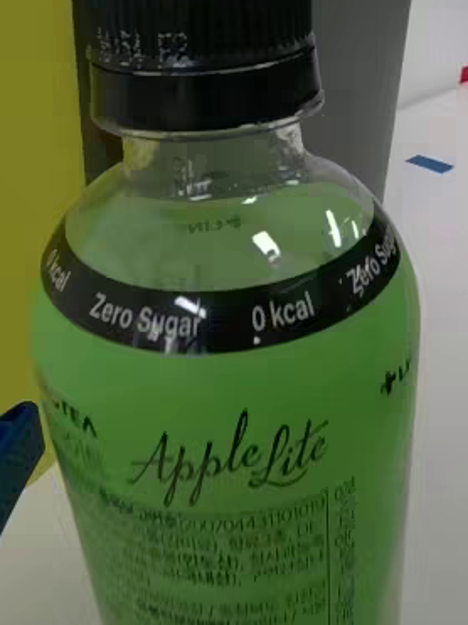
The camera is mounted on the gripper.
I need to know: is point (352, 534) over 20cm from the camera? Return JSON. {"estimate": false}
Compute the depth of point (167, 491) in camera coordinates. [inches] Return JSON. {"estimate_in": 3.7}
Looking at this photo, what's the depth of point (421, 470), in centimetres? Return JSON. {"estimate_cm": 27.2}
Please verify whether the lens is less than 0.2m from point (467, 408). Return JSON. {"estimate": false}
